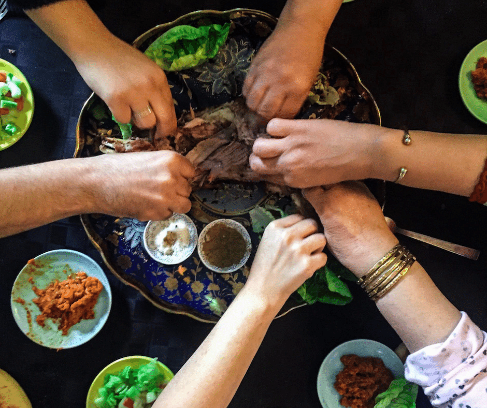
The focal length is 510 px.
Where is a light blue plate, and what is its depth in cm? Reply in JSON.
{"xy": [41, 280], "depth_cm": 79.1}
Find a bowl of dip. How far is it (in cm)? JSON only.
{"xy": [224, 246], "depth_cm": 76.0}
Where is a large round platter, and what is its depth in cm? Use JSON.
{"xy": [219, 200], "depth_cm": 77.1}
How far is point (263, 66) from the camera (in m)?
0.69
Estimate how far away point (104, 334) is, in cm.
80.8
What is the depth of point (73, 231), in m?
0.81
